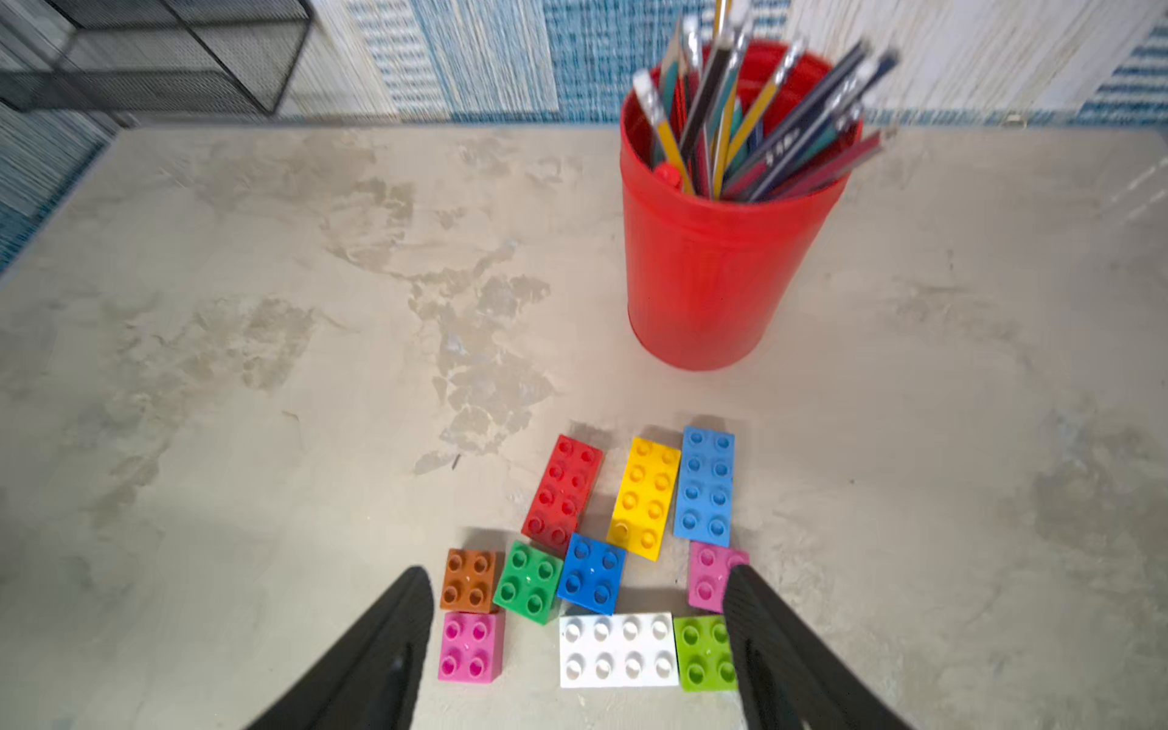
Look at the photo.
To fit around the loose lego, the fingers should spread 3.3 centimeters.
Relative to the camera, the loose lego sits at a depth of 26.1 centimeters.
